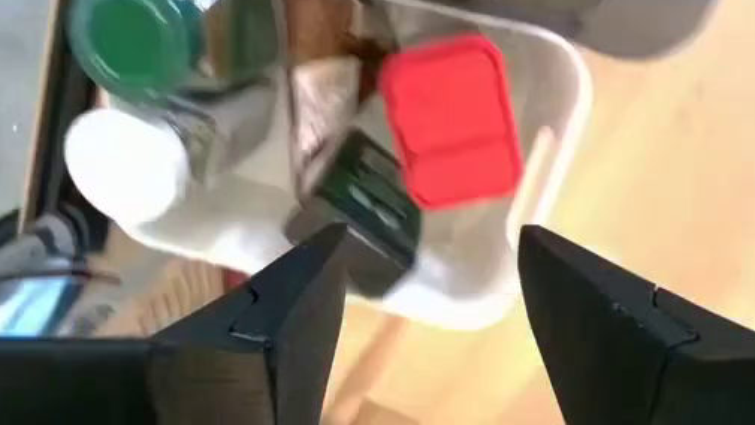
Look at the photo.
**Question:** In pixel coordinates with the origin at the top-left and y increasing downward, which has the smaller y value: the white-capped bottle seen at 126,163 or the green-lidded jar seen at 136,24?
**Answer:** The green-lidded jar.

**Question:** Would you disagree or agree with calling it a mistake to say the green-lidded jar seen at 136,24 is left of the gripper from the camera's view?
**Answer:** Disagree.

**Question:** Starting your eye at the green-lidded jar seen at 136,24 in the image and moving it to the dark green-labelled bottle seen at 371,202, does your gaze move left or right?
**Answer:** Right.

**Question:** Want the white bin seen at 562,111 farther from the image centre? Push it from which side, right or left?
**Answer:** Left.

